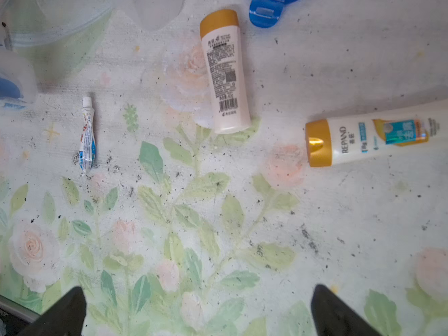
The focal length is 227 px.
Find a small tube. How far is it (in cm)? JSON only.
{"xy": [87, 132], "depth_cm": 30.5}
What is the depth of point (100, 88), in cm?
31.7
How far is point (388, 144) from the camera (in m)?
0.20
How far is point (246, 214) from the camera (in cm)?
26.3
